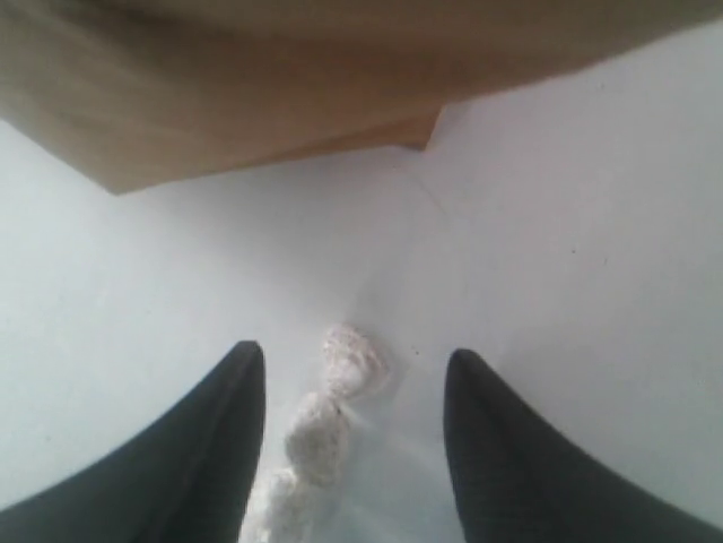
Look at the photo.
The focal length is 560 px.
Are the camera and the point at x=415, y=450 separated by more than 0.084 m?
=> yes
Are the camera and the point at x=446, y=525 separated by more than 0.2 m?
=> no
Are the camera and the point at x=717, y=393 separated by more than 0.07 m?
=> yes
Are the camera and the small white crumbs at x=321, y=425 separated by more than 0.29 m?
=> no
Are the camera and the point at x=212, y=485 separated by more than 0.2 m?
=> no
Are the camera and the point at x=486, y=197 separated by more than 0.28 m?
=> no
